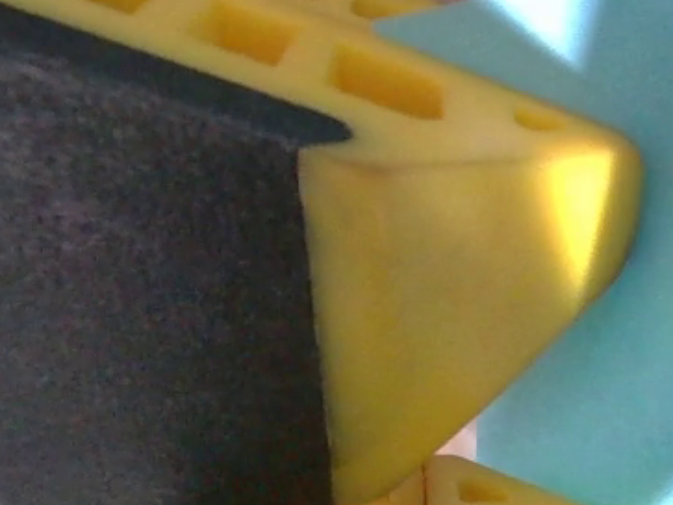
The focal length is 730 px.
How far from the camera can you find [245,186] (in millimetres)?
47

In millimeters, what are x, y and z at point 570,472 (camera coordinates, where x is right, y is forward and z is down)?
(31, 95, 29)

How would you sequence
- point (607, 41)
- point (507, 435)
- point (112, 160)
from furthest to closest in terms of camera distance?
point (507, 435), point (607, 41), point (112, 160)

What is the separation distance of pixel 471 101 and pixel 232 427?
0.035 m

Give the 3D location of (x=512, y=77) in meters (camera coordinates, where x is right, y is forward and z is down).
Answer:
(0.018, 0.073, -0.018)

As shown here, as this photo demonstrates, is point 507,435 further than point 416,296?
Yes

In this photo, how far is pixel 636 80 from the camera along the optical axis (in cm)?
7.0

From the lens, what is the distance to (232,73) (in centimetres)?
5.1

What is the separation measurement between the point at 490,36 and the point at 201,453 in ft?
0.158

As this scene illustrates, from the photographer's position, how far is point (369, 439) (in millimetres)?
62

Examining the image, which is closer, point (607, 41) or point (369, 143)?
point (369, 143)

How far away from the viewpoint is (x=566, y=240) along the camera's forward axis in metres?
0.066

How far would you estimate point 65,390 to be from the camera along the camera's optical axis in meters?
0.059

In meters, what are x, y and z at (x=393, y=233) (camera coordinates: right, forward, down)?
(0.004, 0.050, -0.001)

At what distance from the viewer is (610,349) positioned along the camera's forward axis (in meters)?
0.083

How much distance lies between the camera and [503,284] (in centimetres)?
6.2

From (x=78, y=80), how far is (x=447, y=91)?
0.032m

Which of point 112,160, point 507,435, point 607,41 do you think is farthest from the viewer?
point 507,435

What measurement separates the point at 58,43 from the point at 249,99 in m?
0.012

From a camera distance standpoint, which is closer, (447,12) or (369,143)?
(369,143)

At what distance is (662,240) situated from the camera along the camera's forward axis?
2.89 inches

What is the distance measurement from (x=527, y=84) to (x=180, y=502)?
0.052 metres
